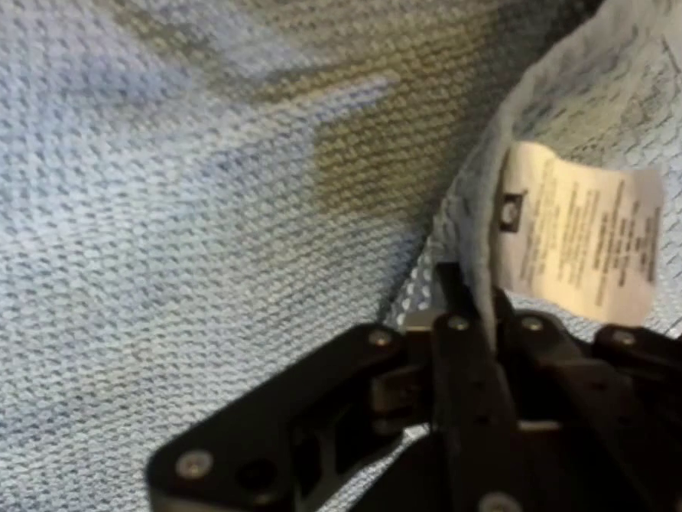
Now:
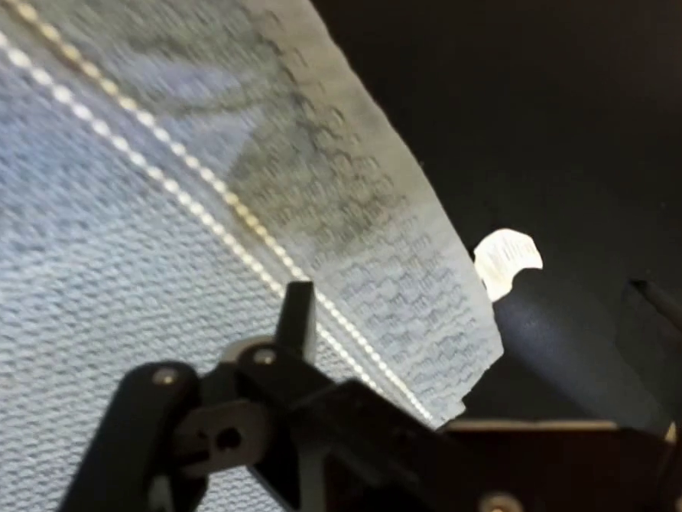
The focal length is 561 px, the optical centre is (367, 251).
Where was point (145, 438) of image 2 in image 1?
on the gripper
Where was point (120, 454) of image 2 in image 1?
on the gripper
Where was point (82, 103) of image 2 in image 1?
out of view
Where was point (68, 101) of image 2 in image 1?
out of view
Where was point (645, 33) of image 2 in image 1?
out of view
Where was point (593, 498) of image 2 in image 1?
on the gripper
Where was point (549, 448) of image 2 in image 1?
on the gripper
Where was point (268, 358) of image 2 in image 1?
on the gripper
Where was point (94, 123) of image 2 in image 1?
out of view
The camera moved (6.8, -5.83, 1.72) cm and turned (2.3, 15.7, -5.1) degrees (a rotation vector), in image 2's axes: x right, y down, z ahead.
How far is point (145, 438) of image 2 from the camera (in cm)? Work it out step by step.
In image 1: it moves with the camera, so can't triangulate
Depth by eye: about 9.1 cm
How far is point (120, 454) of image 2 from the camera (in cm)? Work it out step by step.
In image 1: it moves with the camera, so can't triangulate
Depth by eye: about 8.8 cm
